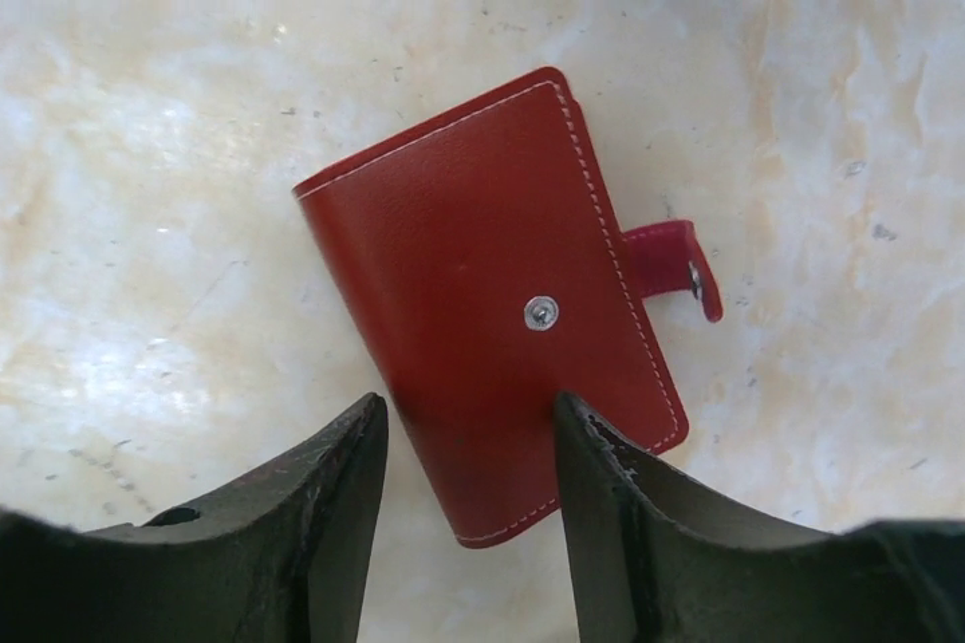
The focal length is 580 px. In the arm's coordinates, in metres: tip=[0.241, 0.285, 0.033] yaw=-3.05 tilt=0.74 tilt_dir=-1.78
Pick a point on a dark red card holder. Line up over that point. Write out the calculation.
Dark red card holder: pixel (495, 277)
Spot straight below the gripper: (470, 405)
Error right in the picture ~ 0.004 m
Error up in the picture ~ 0.033 m
Picture right, in the arm's axes = (cos(yaw), sin(yaw)) = (cos(-3.05), sin(-3.05)) = (-0.996, -0.091)
Picture up, in the arm's axes = (-sin(yaw), cos(yaw)) = (0.091, -0.996)
Move = error right * picture right + error up * picture up = 0.004 * (-0.996, -0.091) + 0.033 * (0.091, -0.996) = (-0.001, -0.033) m
Target = tip + move = (0.241, 0.285) + (-0.001, -0.033) = (0.240, 0.252) m
Distance to move = sqrt((-0.001)**2 + (-0.033)**2) = 0.033 m
Lined up before moving (within 0.02 m)? 0.033 >= 0.02, so no
